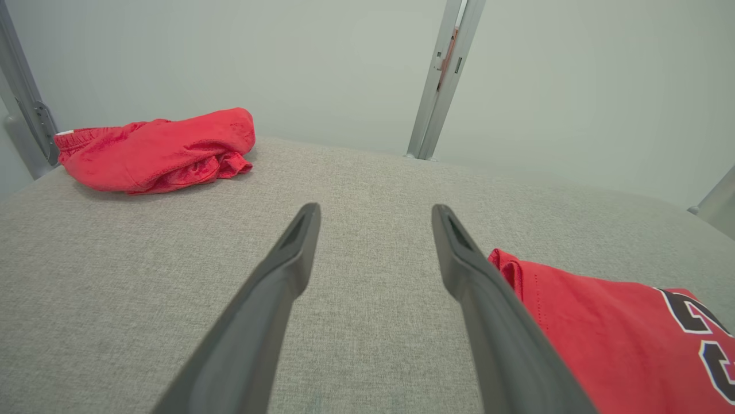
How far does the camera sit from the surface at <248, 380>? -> 5.7 centimeters.
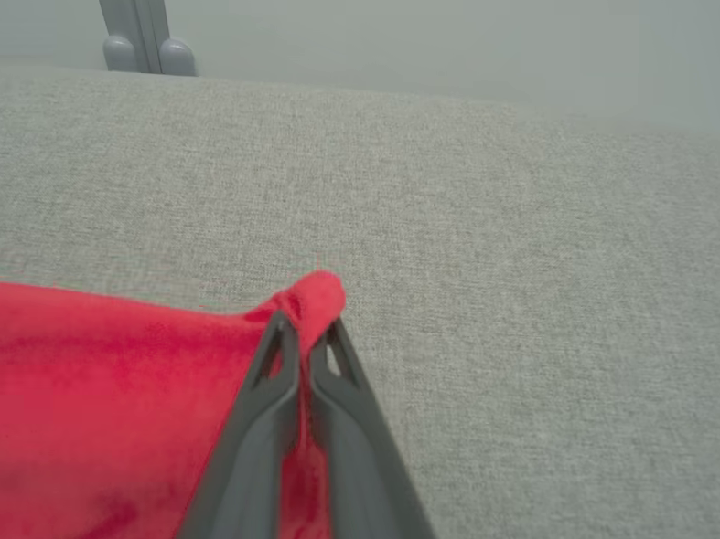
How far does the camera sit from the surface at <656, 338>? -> 20.0 centimeters.
